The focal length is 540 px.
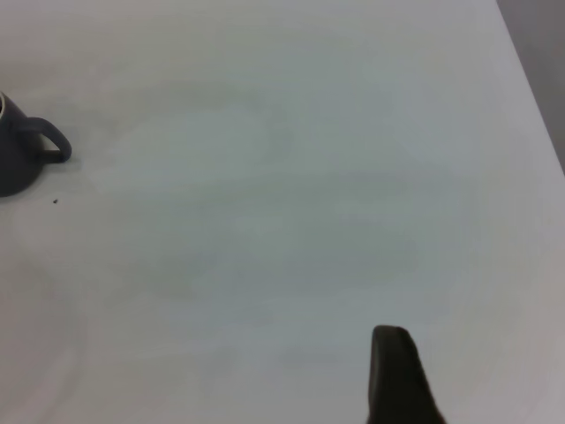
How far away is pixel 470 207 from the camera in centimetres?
54.0

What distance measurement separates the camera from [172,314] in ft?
1.61

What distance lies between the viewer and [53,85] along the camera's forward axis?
62.6cm

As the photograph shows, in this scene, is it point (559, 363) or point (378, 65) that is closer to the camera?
point (559, 363)

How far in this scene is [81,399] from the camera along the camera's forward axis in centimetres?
45.4

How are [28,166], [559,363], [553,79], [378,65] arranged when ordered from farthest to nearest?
1. [553,79]
2. [378,65]
3. [28,166]
4. [559,363]

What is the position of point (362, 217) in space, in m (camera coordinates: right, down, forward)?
(0.084, 0.001, 0.535)

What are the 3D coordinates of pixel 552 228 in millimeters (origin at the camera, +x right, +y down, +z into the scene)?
(267, 11, 527)

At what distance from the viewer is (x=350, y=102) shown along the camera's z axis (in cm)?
60.8

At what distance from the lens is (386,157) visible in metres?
0.57

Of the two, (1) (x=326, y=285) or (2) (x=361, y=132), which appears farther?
(2) (x=361, y=132)

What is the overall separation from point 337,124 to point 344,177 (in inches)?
2.76

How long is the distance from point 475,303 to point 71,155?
1.419 feet

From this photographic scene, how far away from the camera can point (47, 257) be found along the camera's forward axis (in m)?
0.52

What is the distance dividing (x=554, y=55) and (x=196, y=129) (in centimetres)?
54.3

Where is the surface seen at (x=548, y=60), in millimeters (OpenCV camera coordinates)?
(393, -227, 786)

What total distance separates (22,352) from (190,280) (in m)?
0.16

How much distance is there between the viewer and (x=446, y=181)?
1.820ft

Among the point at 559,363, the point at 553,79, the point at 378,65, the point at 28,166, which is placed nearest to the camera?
the point at 559,363

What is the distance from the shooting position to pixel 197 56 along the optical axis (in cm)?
64.5

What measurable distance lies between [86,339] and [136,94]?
28.4 centimetres

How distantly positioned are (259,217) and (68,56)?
12.64 inches
